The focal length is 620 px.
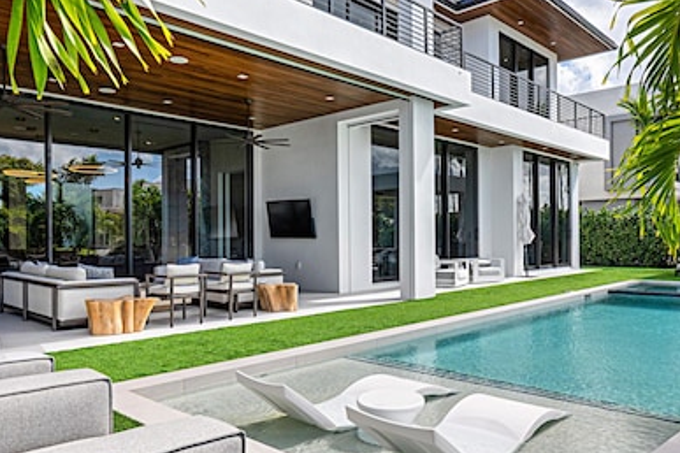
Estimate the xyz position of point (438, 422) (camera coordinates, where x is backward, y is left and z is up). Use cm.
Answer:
(-465, -75, -150)

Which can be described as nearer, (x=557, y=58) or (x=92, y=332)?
(x=92, y=332)

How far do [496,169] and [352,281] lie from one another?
22.4 ft

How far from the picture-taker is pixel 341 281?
12948 millimetres

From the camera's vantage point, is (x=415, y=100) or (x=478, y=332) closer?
(x=478, y=332)

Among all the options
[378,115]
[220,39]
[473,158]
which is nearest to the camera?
[220,39]

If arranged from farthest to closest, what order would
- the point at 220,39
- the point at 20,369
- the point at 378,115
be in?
the point at 378,115 → the point at 220,39 → the point at 20,369

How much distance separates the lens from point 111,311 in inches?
319

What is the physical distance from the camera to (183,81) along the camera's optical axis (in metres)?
9.95

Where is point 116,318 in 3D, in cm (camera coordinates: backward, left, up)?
(-815, 285, -120)

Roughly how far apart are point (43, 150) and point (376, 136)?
6.72 metres

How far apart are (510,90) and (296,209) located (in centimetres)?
798

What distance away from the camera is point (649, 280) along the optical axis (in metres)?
15.0

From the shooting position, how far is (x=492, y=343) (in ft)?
26.1

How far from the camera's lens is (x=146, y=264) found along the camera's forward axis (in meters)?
12.6

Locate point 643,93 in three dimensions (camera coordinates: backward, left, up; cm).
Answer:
(-294, -145, 63)

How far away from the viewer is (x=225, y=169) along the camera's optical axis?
45.7 feet

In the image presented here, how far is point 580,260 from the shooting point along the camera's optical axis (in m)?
21.8

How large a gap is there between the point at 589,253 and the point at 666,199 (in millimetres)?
19578

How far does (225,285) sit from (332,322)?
1856 mm

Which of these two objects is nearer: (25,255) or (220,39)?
(220,39)

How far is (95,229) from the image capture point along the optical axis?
12079 mm

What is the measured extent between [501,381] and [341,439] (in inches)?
86.3
